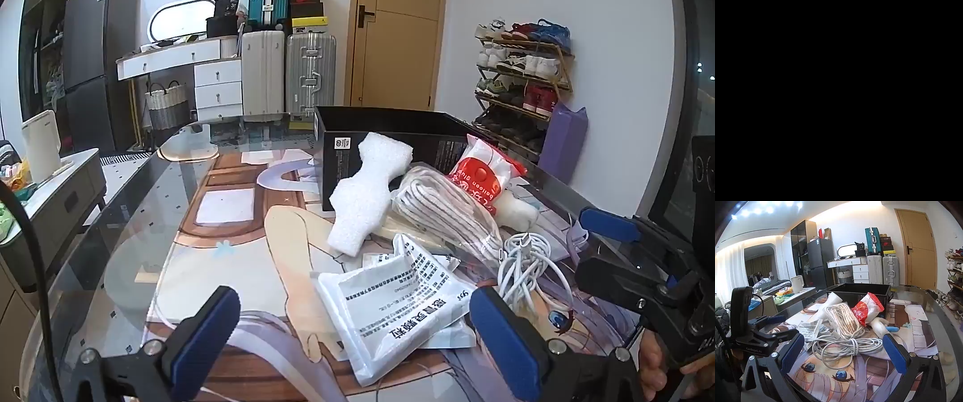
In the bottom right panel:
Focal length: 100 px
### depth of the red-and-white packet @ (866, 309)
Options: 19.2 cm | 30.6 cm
19.2 cm

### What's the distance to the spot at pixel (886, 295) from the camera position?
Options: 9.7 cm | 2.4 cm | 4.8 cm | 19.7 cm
19.7 cm

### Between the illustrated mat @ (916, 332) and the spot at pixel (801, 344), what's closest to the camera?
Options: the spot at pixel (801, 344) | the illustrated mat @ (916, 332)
the spot at pixel (801, 344)

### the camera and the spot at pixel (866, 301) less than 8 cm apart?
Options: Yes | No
No

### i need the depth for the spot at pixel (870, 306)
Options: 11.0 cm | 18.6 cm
18.6 cm

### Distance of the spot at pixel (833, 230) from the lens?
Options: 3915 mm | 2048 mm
2048 mm

